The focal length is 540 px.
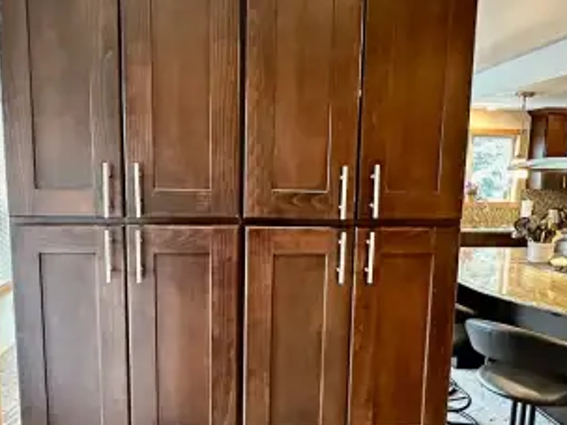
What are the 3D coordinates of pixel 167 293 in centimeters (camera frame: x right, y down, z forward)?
(-34, 23, 152)

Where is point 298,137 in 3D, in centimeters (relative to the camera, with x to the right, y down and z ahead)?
(4, -21, 154)

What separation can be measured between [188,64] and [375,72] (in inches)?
20.4

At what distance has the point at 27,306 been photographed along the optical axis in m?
1.45

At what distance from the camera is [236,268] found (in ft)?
5.03

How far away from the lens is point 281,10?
4.90ft

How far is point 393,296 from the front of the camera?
5.27 feet

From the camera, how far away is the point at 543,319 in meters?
3.32

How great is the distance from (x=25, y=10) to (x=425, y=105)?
111 centimetres

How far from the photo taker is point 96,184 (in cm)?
146

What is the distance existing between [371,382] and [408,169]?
65 centimetres

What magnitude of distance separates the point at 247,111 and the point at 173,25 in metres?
0.30

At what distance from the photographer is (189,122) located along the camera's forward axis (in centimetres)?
149

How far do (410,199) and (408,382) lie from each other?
559 millimetres

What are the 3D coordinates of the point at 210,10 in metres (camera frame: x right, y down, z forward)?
(-0.20, -0.54, 1.47)

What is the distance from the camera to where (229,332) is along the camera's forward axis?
155 cm

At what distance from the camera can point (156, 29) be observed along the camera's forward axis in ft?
4.77

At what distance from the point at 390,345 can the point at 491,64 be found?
142 inches
